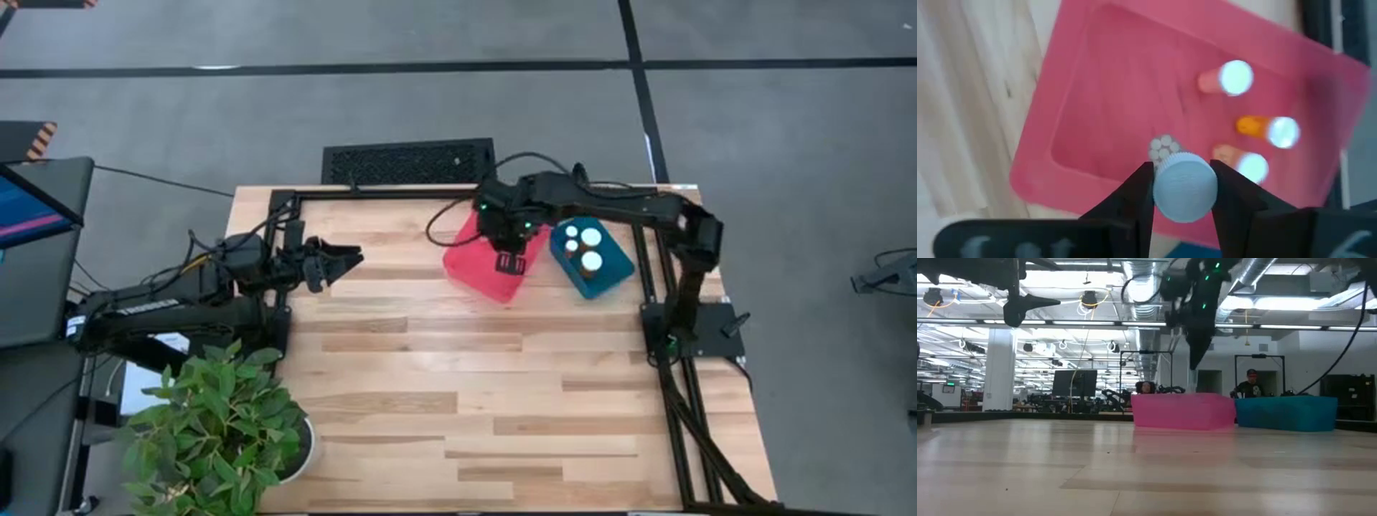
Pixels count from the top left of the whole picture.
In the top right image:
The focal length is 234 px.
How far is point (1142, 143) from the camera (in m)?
0.249
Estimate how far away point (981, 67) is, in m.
0.214
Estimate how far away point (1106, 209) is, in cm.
6.4
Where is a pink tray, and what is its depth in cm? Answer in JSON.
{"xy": [1100, 100], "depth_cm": 23.6}
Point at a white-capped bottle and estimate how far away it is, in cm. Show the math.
Pixel: (1184, 187)
Edges: (1182, 223), (1188, 153)
Size in the image = sqrt((1188 - 1182)^2 + (223 - 153)^2) = 70 px
Actual size ≈ 2.8 cm
Distance from the camera = focal length * actual size / size in the image = 234 * 2.8 / 70 = 9.4 cm
